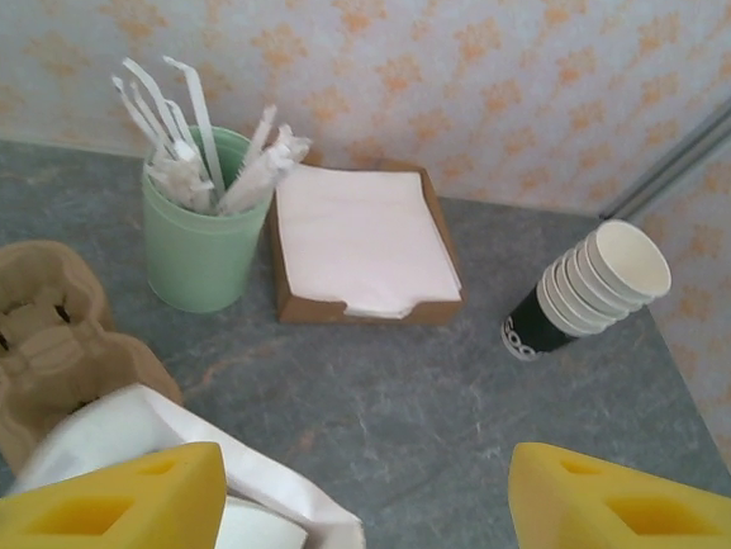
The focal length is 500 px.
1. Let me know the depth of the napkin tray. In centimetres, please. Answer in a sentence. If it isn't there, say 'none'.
Seen from the camera, the napkin tray lies at a depth of 57.9 cm.
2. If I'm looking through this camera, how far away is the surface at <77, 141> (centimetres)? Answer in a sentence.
Seen from the camera, the surface at <77, 141> lies at a depth of 57.6 cm.
